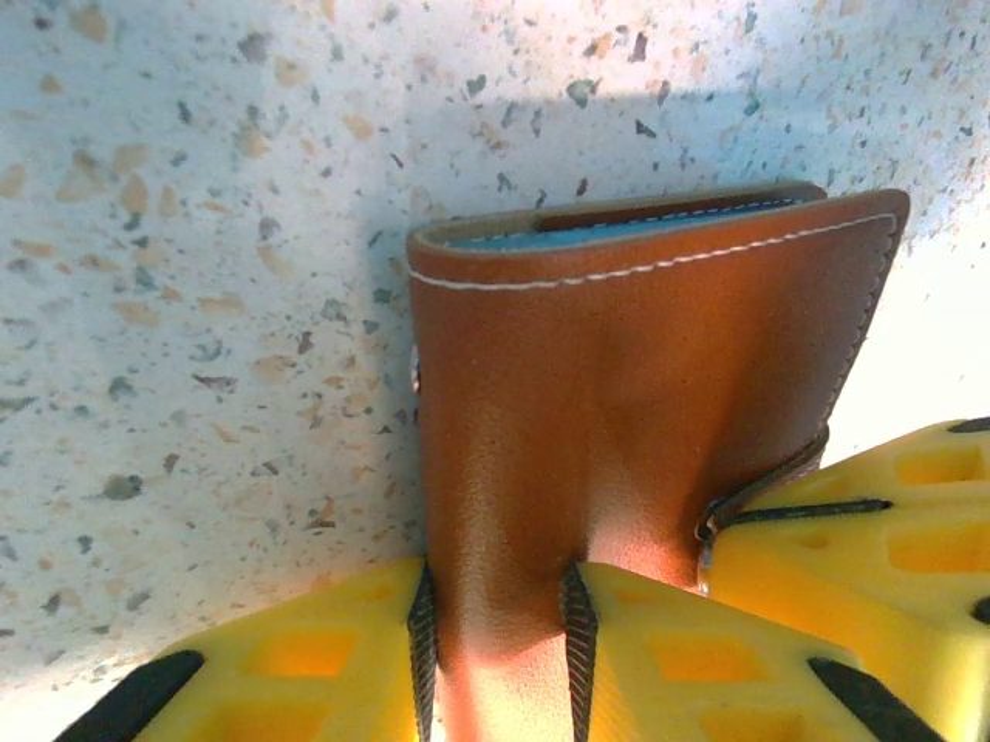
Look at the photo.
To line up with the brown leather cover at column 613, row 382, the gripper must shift right.
